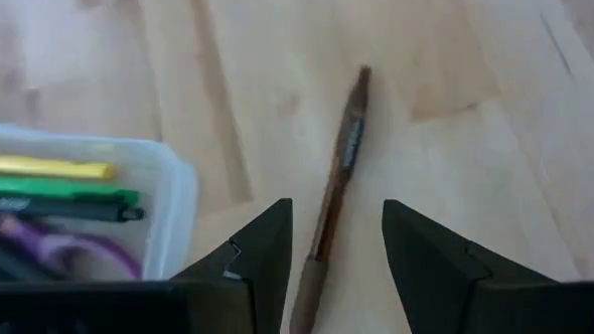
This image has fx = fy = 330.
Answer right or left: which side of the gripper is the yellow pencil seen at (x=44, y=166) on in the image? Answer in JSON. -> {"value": "left"}
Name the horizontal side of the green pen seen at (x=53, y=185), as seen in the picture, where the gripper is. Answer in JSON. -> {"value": "right"}
